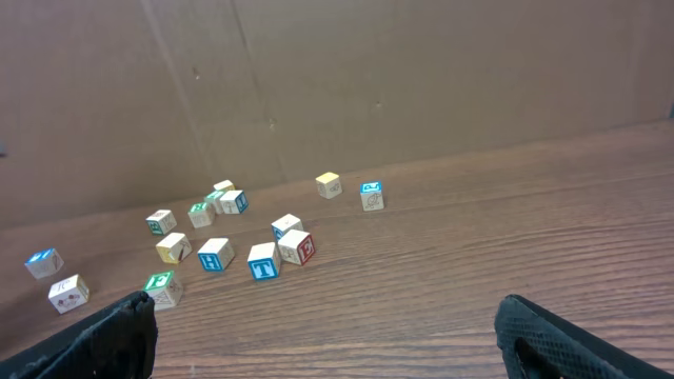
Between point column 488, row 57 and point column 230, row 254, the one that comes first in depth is point column 230, row 254.
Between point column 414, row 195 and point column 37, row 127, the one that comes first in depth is point column 414, row 195.
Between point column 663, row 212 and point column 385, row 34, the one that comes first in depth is point column 663, row 212.
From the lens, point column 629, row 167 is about 45.6 cm away.
